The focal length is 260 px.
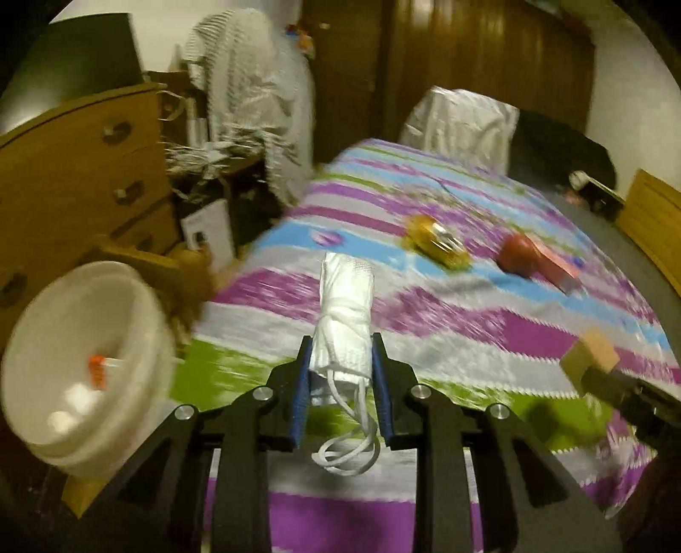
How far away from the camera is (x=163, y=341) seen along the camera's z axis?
0.20 m

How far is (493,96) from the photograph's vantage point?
143.5cm

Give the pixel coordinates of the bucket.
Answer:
[81, 362]

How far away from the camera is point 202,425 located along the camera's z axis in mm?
63

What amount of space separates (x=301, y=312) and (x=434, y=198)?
0.46 meters

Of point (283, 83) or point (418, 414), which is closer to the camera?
point (418, 414)

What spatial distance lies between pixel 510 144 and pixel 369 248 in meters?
1.81

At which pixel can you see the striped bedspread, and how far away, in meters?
(468, 340), 0.227 meters

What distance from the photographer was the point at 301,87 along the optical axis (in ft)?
4.90

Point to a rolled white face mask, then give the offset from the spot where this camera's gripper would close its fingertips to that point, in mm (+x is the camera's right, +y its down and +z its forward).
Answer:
[344, 314], offset (1, -19, -12)

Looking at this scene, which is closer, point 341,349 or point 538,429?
point 341,349

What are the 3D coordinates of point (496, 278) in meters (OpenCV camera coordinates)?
(0.212, -0.004, 0.318)

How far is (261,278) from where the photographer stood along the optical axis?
26.9cm

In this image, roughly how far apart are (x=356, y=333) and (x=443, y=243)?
0.27 metres

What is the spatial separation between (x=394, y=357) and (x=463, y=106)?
1713 mm

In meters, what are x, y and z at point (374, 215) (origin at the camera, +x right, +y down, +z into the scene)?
(0.052, -0.110, 0.431)

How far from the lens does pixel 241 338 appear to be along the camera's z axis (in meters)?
0.20

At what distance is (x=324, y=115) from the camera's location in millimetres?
2173

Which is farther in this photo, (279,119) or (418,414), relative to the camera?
(279,119)

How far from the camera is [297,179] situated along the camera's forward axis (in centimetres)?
147.2
